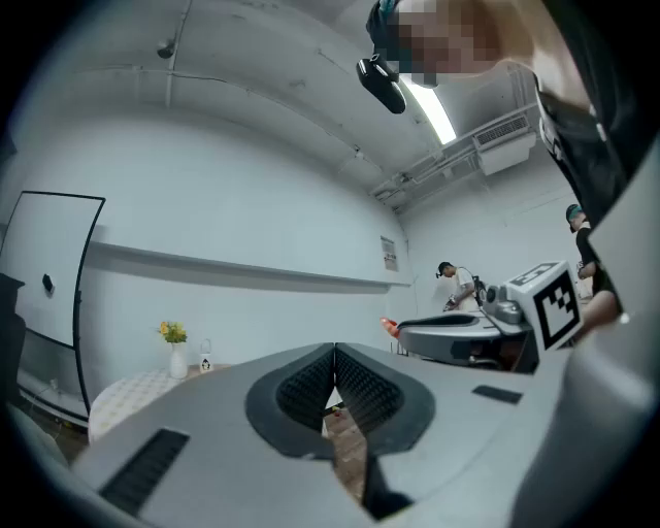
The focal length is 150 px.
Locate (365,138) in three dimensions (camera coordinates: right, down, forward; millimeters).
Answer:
(444, -1648, 1684)

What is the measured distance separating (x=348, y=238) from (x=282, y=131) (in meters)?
1.518

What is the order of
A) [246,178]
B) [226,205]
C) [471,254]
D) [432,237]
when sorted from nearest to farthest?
[226,205] → [246,178] → [471,254] → [432,237]

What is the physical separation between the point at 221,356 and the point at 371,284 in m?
1.786

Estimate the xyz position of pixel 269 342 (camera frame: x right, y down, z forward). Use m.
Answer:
(-0.493, 0.627, 1.115)

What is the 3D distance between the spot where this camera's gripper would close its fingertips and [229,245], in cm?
116.9

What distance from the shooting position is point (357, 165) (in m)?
1.946

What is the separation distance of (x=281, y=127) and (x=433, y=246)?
276.3 centimetres

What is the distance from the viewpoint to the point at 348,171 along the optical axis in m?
2.045

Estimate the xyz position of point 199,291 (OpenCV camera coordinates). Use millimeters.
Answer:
(-947, 193, 912)

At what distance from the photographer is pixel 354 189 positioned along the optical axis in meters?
2.169

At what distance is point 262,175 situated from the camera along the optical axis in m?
1.299

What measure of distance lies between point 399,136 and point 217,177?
2.175 metres

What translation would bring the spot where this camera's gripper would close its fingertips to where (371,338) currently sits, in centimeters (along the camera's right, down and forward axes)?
(48.4, 86.0, 165.9)

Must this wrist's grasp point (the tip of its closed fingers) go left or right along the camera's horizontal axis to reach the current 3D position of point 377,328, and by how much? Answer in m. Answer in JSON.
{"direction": "right", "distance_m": 0.588}

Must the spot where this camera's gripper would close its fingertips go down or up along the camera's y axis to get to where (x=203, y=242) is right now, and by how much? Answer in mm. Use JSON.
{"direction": "up", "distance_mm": 202}

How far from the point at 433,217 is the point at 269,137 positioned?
8.963 feet

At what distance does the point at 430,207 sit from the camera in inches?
94.68

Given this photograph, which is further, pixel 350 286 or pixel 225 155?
pixel 350 286

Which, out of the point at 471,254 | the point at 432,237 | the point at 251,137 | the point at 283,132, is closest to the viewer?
the point at 251,137

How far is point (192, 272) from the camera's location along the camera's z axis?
0.907 metres

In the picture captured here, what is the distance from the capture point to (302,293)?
140.3 cm

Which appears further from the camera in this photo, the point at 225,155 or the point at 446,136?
the point at 446,136

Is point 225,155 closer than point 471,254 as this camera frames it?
Yes

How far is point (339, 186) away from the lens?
1.974 meters

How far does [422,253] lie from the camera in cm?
243.7

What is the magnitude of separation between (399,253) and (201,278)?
2.596 meters
